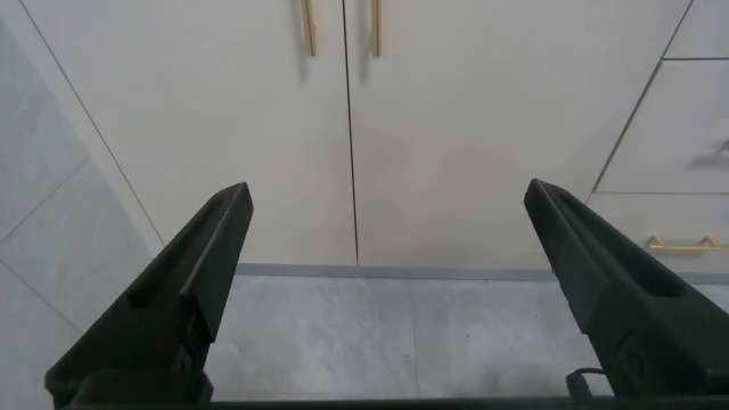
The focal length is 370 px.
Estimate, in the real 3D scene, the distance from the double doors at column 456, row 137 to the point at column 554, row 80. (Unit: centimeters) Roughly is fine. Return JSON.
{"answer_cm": 15}
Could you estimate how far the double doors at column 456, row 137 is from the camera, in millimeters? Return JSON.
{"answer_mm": 569}
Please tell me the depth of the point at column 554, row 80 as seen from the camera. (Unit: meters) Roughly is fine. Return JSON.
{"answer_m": 0.50}
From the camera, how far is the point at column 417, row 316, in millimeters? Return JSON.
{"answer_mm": 813}
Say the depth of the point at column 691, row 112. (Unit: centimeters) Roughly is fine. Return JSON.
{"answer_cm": 53}
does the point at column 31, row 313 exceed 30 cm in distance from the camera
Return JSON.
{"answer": true}
